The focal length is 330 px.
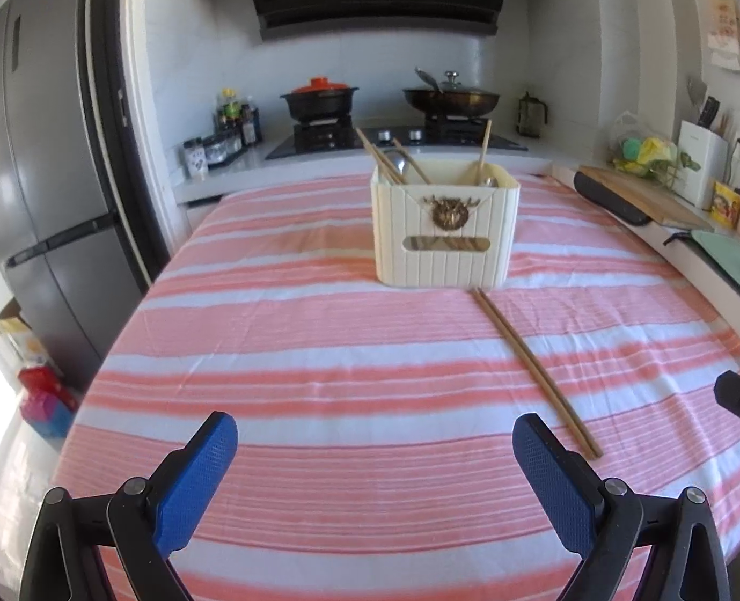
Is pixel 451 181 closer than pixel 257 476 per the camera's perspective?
No

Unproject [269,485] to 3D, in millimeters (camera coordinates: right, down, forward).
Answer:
(-72, 130, 202)

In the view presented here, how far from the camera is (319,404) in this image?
0.260 metres

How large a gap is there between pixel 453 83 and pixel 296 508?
1135 millimetres

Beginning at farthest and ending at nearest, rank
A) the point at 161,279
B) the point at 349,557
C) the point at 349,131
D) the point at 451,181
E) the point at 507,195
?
the point at 349,131, the point at 161,279, the point at 451,181, the point at 507,195, the point at 349,557

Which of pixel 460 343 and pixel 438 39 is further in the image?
pixel 438 39

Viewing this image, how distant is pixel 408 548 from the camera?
16.2cm

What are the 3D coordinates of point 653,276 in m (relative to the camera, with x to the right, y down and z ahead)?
(0.451, -0.048, 0.385)

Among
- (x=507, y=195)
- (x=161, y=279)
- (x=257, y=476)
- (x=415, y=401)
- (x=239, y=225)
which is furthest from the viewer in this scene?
(x=239, y=225)

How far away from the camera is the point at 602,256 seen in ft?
1.412

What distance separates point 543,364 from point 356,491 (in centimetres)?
20.3

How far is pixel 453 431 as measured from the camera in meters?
0.232

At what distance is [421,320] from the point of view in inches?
13.24

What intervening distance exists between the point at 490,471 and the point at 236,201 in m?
0.731

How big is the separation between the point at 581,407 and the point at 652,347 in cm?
15.0

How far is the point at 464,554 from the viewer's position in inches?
6.05

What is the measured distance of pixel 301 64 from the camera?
1.032 m

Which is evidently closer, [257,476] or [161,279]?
[257,476]

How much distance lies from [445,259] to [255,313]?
0.223m

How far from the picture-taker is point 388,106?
3.809 feet

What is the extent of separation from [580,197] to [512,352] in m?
0.607

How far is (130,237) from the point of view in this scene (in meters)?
0.728

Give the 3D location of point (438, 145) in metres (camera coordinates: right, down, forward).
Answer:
(0.187, -0.430, 0.831)
